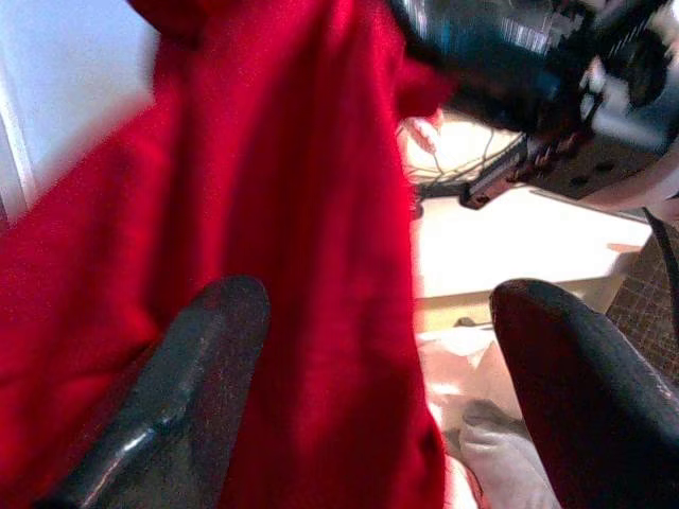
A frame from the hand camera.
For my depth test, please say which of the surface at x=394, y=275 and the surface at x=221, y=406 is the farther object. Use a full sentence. Comparing the surface at x=394, y=275 with the surface at x=221, y=406, the object at greater depth is the surface at x=394, y=275.
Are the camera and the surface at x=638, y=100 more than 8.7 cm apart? yes
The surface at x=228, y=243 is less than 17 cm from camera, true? yes
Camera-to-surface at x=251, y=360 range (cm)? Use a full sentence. The camera is separated from the surface at x=251, y=360 by 8.7 cm.
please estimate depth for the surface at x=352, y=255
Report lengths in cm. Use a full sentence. Looking through the camera, the surface at x=352, y=255 is about 10.3 cm away.
